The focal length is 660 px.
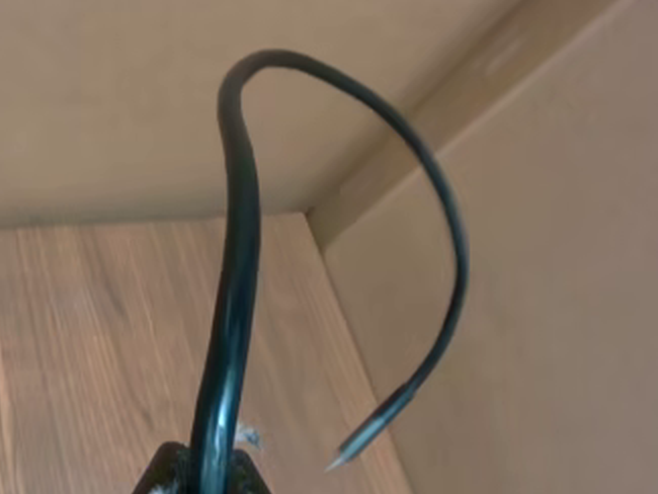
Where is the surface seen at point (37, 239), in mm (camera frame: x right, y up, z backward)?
(-284, 7, -604)

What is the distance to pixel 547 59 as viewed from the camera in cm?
57.0

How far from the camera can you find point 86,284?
23.99 inches

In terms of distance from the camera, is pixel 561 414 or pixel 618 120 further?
pixel 561 414

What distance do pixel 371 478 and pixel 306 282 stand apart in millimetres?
221

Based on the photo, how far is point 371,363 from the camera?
2.423 ft

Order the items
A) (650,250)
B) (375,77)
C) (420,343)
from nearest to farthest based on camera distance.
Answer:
(650,250), (375,77), (420,343)

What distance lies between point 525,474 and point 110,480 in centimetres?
35.2

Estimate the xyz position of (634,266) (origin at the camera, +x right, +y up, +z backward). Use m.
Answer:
(0.215, -0.014, -0.517)

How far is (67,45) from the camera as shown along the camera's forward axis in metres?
0.44

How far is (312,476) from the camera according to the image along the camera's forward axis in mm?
641

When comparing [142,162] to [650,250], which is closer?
[650,250]

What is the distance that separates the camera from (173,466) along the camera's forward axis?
0.08 metres

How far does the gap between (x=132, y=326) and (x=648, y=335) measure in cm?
42.5

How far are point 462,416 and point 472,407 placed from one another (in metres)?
0.02

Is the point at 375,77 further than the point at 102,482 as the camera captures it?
Yes

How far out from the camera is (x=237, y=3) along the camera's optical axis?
1.573 ft

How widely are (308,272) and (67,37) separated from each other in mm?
408

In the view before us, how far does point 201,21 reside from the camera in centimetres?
48.1

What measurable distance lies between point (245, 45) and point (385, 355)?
362mm

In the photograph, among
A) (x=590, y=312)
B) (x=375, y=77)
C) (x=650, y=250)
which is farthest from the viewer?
(x=375, y=77)

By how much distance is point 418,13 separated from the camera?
0.58 metres

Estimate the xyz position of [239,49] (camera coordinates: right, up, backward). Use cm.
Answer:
(-7.3, 15.9, -52.6)
